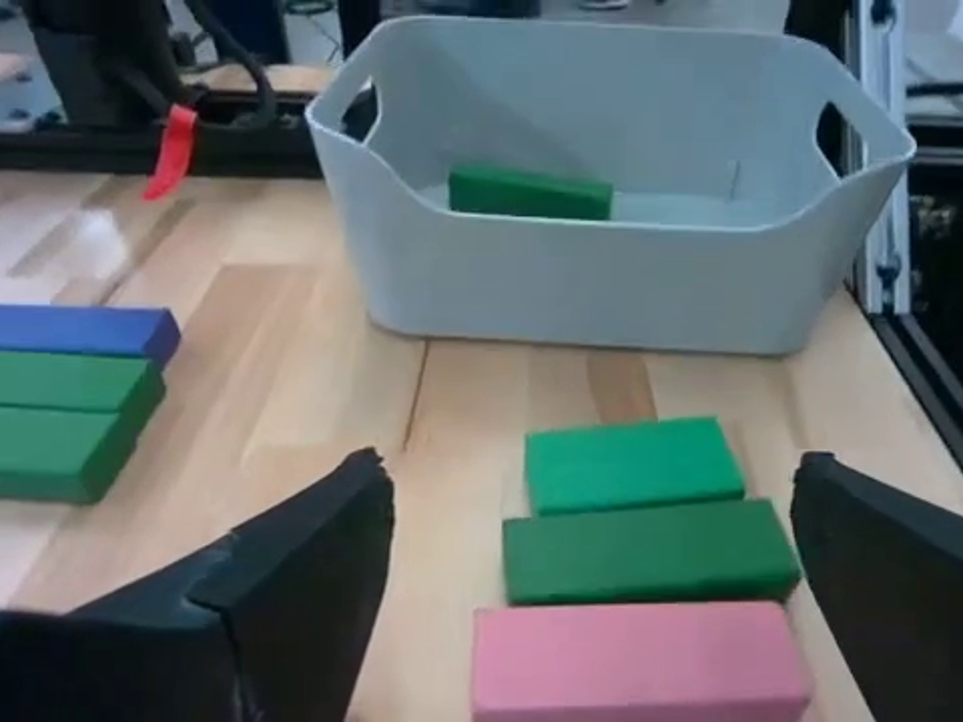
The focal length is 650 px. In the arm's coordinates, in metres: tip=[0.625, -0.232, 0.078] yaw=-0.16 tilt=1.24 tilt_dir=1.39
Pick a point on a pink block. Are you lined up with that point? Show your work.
Pink block: pixel (643, 658)
Spot straight below the gripper: (564, 655)
Offset right in the picture ≈ 0.017 m
Offset up in the picture ≈ 0.000 m
Picture right, in the arm's axes = (cos(yaw), sin(yaw)) = (cos(-0.16), sin(-0.16)) = (0.987, -0.159)
Picture up, in the arm's axes = (-sin(yaw), cos(yaw)) = (0.159, 0.987)
Move = offset right * picture right + offset up * picture up = 0.017 * (0.987, -0.159) + 0.000 * (0.159, 0.987) = (0.017, -0.003) m
Goal = tip + move = (0.625, -0.232) + (0.017, -0.003) = (0.642, -0.235) m
Distance to move = sqrt(0.017^2 + (-0.003)^2) = 0.017 m
Lined up (within 0.02 m)? 0.017 < 0.02, so yes
